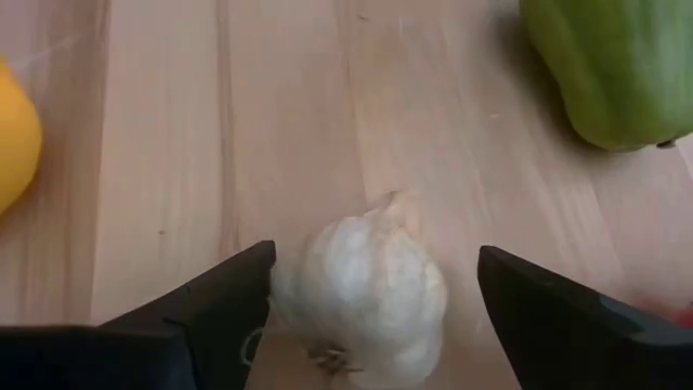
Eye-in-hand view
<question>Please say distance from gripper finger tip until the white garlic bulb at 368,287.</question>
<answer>It's 2 cm.</answer>
